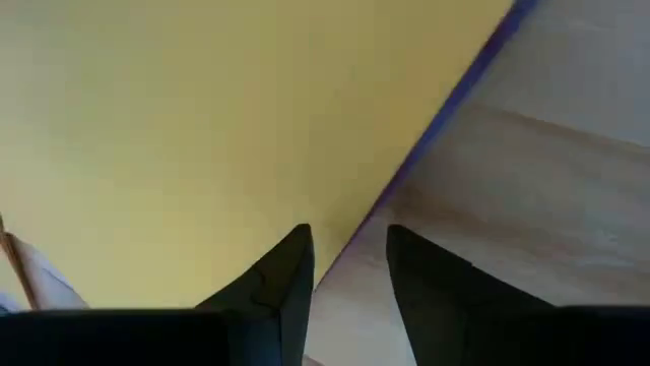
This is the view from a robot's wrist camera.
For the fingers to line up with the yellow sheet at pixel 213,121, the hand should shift 6 cm left.
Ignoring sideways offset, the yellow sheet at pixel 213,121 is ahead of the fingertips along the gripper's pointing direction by 4 cm.
